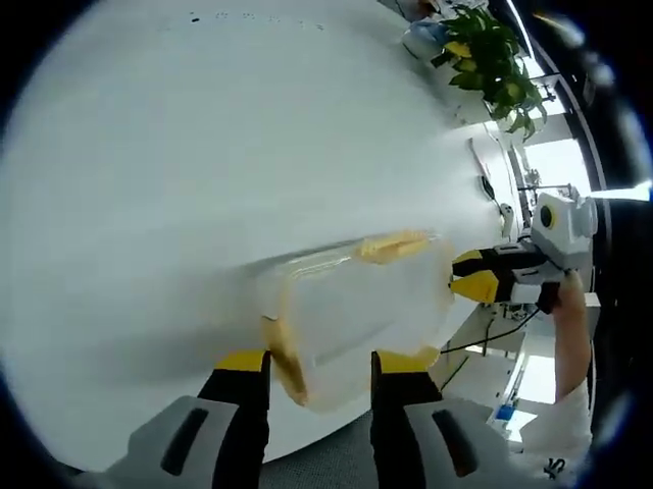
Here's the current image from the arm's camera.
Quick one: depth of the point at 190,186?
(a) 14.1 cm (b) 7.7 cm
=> (a) 14.1 cm
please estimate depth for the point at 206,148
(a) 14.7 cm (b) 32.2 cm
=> (a) 14.7 cm
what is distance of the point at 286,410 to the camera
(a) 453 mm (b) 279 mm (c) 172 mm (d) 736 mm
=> (c) 172 mm
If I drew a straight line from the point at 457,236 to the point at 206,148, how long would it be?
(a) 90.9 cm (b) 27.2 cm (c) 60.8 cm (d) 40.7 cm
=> (d) 40.7 cm
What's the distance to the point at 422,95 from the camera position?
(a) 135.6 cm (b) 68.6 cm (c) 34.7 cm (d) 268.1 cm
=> (c) 34.7 cm
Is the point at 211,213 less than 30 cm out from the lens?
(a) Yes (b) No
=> (a) Yes
